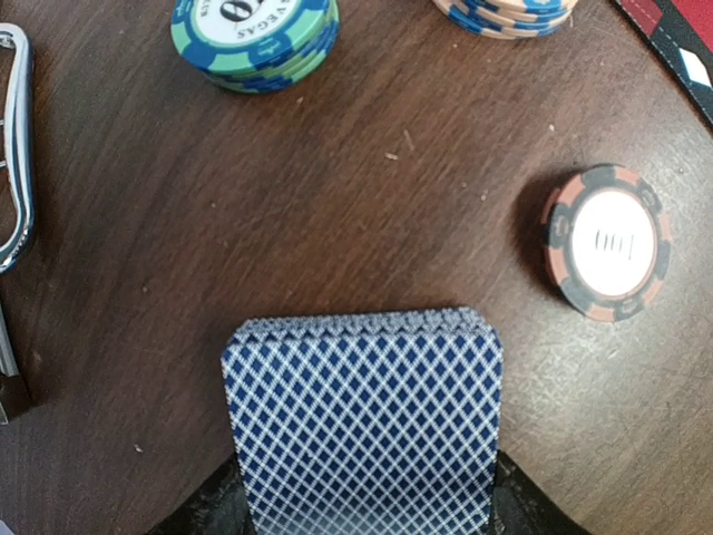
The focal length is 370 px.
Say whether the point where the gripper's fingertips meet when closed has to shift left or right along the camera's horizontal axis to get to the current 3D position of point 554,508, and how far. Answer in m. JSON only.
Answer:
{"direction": "right", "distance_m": 0.037}

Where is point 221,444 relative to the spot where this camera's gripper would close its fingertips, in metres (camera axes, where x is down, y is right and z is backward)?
(-0.003, -0.045, -0.007)

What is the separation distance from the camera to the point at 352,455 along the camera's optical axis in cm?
7.8

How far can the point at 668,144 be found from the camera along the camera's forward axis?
8.6 centimetres

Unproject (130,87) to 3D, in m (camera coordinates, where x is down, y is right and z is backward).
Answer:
(-0.060, -0.074, -0.092)

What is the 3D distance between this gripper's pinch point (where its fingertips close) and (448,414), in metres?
0.03

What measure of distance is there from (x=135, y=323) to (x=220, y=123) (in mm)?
64

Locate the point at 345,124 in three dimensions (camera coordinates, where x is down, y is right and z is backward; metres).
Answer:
(-0.039, -0.005, -0.090)

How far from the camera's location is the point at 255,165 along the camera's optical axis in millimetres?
92

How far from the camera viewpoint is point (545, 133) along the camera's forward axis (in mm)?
88

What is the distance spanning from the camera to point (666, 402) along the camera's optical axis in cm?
9.3

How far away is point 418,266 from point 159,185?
0.248 feet

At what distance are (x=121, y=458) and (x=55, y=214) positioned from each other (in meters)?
0.09

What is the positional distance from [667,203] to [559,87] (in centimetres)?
4.9

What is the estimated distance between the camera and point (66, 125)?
0.307 ft

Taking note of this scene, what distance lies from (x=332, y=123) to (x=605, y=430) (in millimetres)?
121

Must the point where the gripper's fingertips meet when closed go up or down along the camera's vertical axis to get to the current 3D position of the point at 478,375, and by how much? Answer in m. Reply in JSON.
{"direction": "up", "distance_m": 0.032}

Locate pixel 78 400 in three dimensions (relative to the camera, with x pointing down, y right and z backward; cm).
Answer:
(4.4, -10.3, -10.2)

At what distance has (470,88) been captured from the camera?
3.46 inches

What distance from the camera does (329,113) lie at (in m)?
0.09

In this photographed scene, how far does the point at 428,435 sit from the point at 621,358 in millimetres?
64

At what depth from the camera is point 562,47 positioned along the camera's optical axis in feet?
0.28
